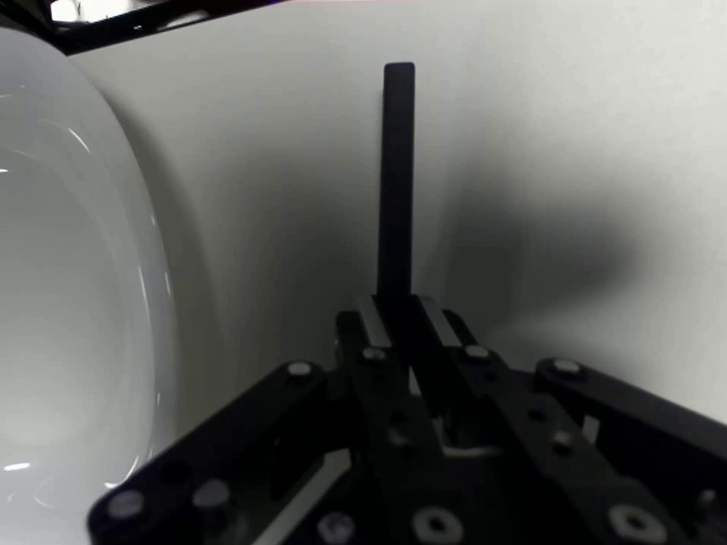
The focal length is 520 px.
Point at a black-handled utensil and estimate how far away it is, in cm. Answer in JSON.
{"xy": [397, 174], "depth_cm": 16.5}
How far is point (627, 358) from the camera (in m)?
0.157
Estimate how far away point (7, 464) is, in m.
0.236
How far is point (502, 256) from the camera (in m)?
0.166
